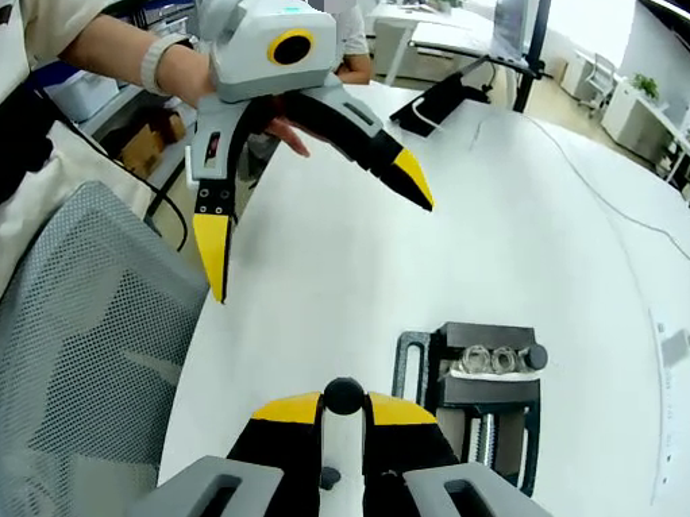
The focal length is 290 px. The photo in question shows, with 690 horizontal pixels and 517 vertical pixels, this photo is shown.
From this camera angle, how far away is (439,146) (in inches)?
15.26

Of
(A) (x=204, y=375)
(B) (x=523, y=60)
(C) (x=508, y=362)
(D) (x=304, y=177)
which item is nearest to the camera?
(C) (x=508, y=362)

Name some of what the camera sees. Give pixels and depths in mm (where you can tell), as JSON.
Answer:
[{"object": "grey mesh chair", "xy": [69, 362]}, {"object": "dark rubber stopper", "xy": [345, 393], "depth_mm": 120}]

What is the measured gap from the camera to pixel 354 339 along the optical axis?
23.3 centimetres

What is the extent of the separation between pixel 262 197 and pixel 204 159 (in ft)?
0.61

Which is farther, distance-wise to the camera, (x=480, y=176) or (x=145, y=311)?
(x=480, y=176)

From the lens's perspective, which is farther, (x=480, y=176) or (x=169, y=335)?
(x=480, y=176)

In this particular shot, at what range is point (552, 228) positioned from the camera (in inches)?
11.90

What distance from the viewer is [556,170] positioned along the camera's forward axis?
374 mm

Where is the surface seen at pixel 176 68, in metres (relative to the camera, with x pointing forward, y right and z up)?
(0.180, -0.149, 0.170)

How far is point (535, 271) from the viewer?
267 millimetres

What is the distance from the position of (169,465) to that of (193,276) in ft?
0.61

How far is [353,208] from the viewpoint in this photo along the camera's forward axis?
31.4cm

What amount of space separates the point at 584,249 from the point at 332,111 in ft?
1.17

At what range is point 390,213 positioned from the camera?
1.016ft

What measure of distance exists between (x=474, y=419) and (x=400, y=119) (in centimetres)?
41.6

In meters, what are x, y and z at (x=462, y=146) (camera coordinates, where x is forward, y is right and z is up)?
(0.390, 0.181, 0.171)

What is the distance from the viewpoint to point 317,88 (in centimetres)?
18.2
